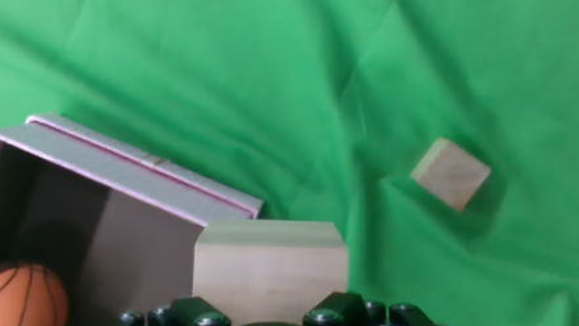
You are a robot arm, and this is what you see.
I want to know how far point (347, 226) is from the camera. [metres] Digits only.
0.381
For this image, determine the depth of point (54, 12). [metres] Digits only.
0.382
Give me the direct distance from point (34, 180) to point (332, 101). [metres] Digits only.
0.202
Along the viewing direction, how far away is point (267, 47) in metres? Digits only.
0.375
